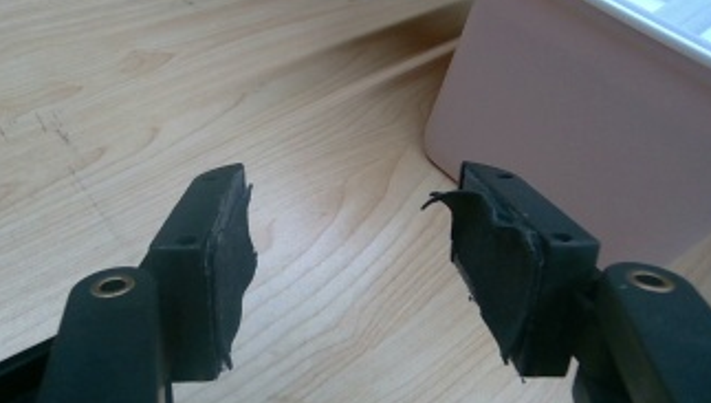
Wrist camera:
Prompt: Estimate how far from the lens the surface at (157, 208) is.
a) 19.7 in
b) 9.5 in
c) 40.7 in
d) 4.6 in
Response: b

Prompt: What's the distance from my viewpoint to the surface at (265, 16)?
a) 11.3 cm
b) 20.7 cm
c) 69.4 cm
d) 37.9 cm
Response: d

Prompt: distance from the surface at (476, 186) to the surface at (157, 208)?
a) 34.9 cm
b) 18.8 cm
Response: b

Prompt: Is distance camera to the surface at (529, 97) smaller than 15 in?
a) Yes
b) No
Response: a

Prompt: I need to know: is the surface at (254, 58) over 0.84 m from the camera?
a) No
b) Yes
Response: a

